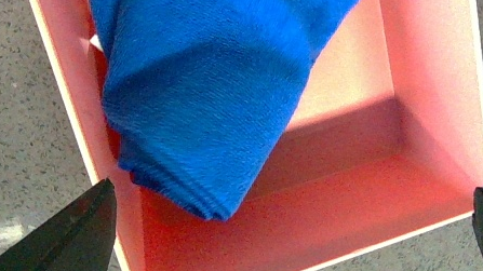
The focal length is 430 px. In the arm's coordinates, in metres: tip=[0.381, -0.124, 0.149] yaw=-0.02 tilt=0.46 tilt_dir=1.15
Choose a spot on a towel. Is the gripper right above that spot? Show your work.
Towel: pixel (231, 17)
Where the gripper would land: (216, 112)
Gap right in the image ~ 0.009 m
Gap up in the image ~ 0.052 m
Image right, in the arm's axes = (cos(yaw), sin(yaw)) = (cos(-0.02), sin(-0.02)) = (1.000, -0.020)
Image up, in the arm's axes = (-sin(yaw), cos(yaw)) = (0.020, 1.000)
Move = gap right * image right + gap up * image up = 0.009 * (1.000, -0.020) + 0.052 * (0.020, 1.000) = (0.010, 0.052) m
Target = tip + move = (0.381, -0.124) + (0.010, 0.052) = (0.391, -0.072) m
Length of the move = sqrt(0.010**2 + 0.052**2) = 0.053 m
Lined up (within 0.02 m)? 0.053 >= 0.02, so no
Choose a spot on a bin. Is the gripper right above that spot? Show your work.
Bin: pixel (435, 159)
Where the gripper would land: (216, 112)
Gap right in the image ~ 0.171 m
Gap up in the image ~ -0.043 m
Image right, in the arm's axes = (cos(yaw), sin(yaw)) = (cos(-0.02), sin(-0.02)) = (1.000, -0.020)
Image up, in the arm's axes = (-sin(yaw), cos(yaw)) = (0.020, 1.000)
Move = gap right * image right + gap up * image up = 0.171 * (1.000, -0.020) + (-0.043) * (0.020, 1.000) = (0.170, -0.046) m
Target = tip + move = (0.381, -0.124) + (0.170, -0.046) = (0.551, -0.170) m
Length of the move = sqrt(0.170**2 + (-0.046)**2) = 0.176 m
Lined up (within 0.02 m)? 0.176 >= 0.02, so no
